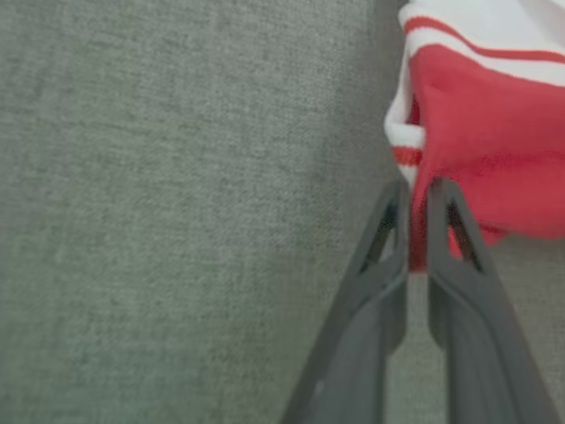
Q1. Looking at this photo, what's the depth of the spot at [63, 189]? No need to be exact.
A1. 12 centimetres

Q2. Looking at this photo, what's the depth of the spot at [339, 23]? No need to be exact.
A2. 15 centimetres

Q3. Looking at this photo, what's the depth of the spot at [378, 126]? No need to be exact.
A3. 15 centimetres

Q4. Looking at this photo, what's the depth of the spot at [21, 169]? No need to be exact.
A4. 12 centimetres

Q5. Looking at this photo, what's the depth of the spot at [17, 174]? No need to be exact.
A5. 12 centimetres

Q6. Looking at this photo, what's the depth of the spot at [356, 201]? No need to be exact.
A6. 14 centimetres

